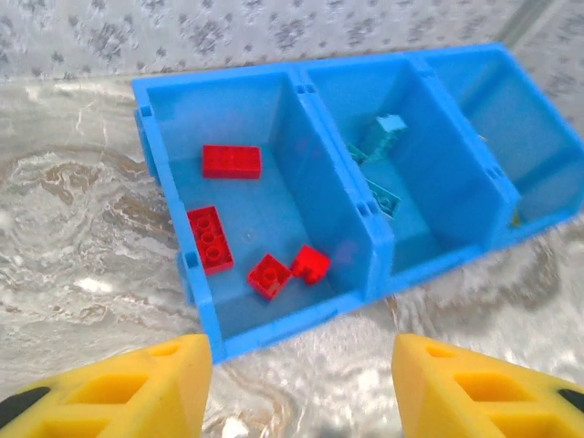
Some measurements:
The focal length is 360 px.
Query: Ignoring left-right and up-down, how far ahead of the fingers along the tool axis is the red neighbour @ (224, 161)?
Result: About 31.1 centimeters.
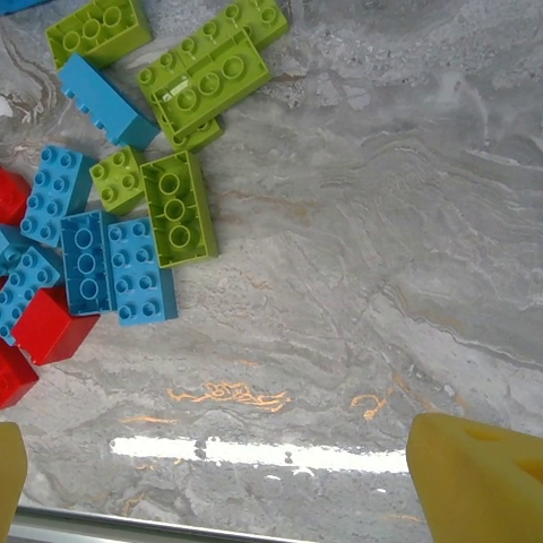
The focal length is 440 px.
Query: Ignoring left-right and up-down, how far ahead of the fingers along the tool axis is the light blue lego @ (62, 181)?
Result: About 21.1 centimeters.
